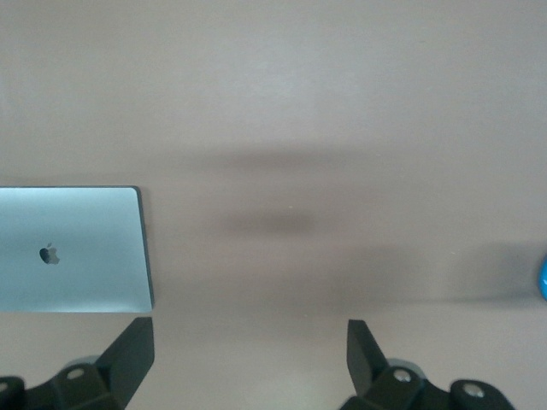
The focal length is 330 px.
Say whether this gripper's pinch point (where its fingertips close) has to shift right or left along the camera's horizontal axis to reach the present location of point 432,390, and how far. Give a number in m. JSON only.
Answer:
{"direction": "right", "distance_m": 0.061}

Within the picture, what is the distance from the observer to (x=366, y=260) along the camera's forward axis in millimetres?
524

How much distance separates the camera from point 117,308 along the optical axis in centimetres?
54.1

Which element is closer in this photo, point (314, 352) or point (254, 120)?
point (254, 120)

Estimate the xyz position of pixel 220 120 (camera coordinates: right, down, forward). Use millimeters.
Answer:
(-79, -122, 468)

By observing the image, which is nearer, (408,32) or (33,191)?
(408,32)

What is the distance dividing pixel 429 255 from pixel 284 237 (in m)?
0.232

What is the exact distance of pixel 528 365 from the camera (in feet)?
1.884

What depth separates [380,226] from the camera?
50.9 cm

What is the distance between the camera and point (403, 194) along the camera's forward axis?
19.48 inches

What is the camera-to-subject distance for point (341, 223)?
1.667 feet

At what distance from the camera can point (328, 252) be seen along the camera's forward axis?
1.710ft

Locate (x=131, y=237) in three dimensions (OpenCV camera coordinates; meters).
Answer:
(-0.221, 0.048, 0.505)

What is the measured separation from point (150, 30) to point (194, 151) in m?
0.169

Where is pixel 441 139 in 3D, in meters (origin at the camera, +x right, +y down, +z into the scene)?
(0.238, -0.096, 0.473)

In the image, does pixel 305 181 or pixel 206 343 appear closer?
pixel 305 181

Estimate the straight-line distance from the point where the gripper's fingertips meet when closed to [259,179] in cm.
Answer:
34.2

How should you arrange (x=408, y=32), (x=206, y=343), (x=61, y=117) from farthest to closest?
(x=206, y=343) > (x=61, y=117) > (x=408, y=32)

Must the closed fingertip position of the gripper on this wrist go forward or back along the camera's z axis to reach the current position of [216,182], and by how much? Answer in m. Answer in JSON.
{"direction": "forward", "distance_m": 0.329}

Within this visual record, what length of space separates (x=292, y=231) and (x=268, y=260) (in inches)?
2.38

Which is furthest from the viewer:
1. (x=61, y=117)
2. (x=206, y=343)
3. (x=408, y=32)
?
(x=206, y=343)

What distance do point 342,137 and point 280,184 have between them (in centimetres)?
11.2

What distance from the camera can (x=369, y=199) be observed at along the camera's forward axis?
1.633 ft

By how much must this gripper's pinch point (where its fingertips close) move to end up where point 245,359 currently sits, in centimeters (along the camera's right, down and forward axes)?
(-4.1, 20.8, 41.2)

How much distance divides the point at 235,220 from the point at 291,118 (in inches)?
6.83

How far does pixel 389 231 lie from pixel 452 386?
428 mm

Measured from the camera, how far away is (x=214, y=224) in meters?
0.510
